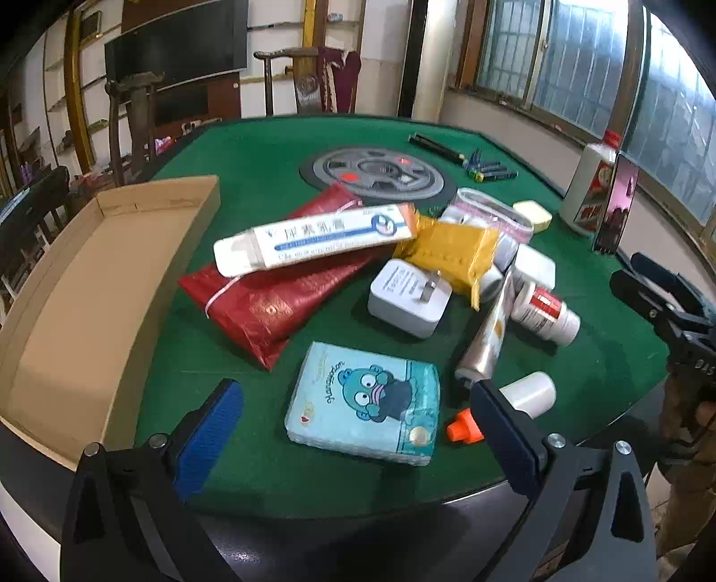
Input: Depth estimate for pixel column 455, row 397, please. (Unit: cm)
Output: 15.6
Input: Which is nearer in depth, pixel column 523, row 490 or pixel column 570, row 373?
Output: pixel column 523, row 490
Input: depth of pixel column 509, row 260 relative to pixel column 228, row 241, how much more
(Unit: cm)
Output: 6.1
